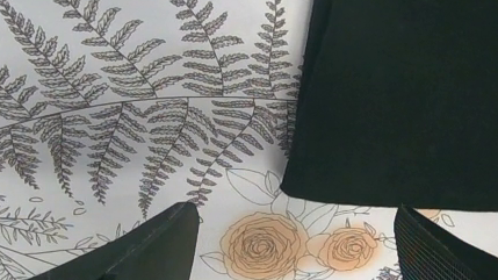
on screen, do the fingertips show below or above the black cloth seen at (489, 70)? Below.
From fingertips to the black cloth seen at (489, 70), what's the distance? 9.8 centimeters.
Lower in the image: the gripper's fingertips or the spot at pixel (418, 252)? The spot at pixel (418, 252).
